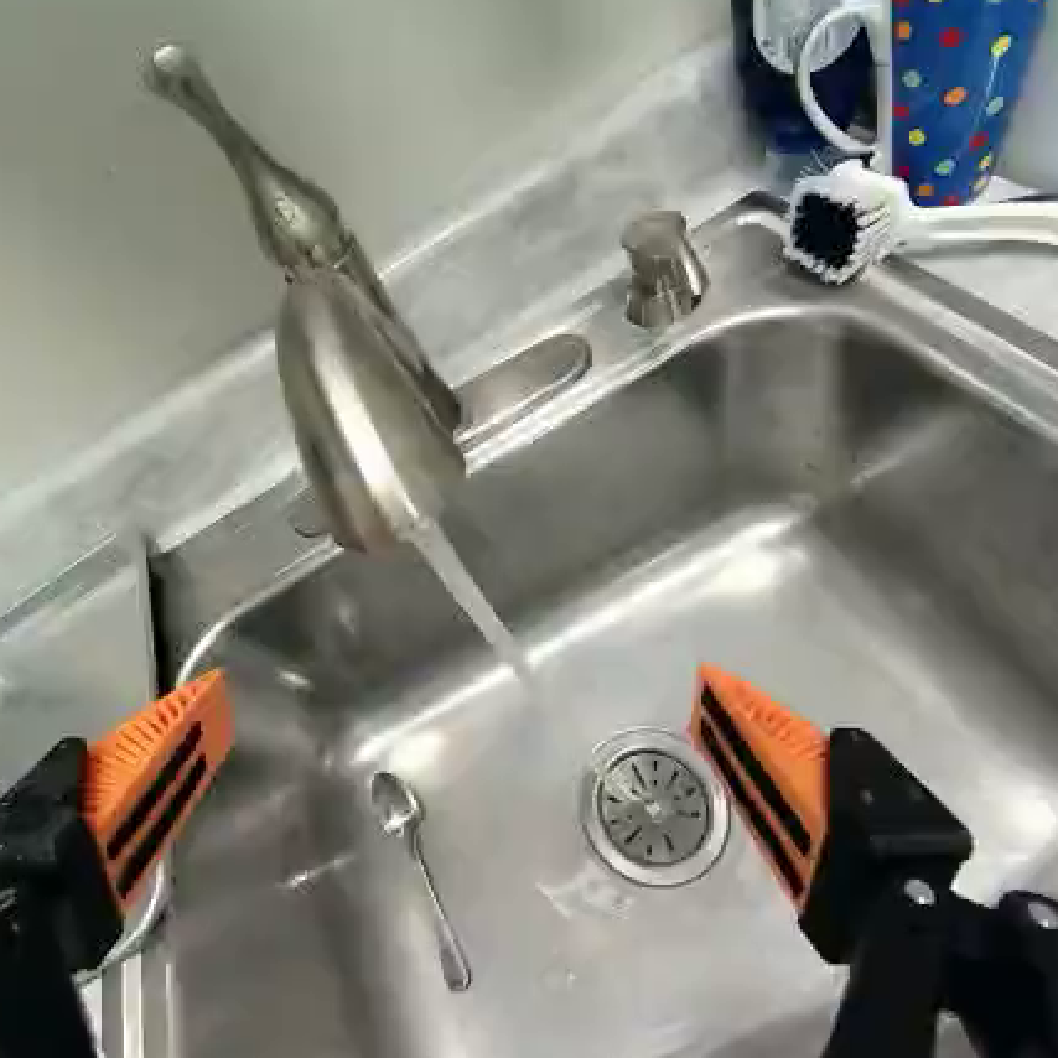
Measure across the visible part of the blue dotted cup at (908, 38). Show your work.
Real size: about 11.3 cm
Edge pixels: (828, 12), (1025, 78)
Size in the image = sqrt((1025 - 828)^2 + (78 - 12)^2) = 208 px
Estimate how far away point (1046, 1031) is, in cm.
8.3
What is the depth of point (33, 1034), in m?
0.084
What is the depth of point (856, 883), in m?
0.110
